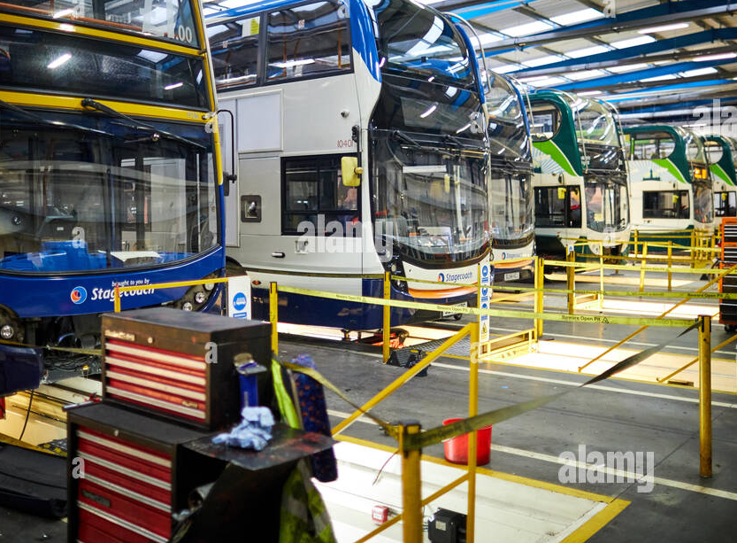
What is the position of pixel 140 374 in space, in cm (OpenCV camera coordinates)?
(-113, 51, 353)

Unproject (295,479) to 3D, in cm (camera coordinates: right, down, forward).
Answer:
(-32, 91, 314)

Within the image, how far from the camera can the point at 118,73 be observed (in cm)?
640

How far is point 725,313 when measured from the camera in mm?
11640

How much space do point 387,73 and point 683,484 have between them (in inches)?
253

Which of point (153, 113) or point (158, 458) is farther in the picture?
point (153, 113)

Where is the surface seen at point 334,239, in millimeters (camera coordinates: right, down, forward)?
(-474, -443, 10043)

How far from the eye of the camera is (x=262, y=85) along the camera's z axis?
1080cm

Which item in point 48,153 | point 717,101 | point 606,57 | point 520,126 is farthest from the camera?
point 717,101

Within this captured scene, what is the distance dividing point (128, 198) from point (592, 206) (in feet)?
55.2

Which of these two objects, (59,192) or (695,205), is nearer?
(59,192)

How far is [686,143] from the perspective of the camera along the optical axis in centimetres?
2659

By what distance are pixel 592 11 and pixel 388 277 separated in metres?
15.9

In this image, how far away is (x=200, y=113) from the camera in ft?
23.1

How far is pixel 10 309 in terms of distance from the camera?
18.9 ft

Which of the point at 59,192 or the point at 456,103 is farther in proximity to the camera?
the point at 456,103

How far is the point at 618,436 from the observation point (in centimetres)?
654

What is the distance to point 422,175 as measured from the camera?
33.8 ft

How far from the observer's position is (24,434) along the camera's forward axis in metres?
6.58

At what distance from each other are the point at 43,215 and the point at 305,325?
6.11 m

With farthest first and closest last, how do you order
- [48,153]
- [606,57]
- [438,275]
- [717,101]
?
[717,101]
[606,57]
[438,275]
[48,153]

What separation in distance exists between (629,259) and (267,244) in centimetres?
1708

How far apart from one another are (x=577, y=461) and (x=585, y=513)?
101 cm
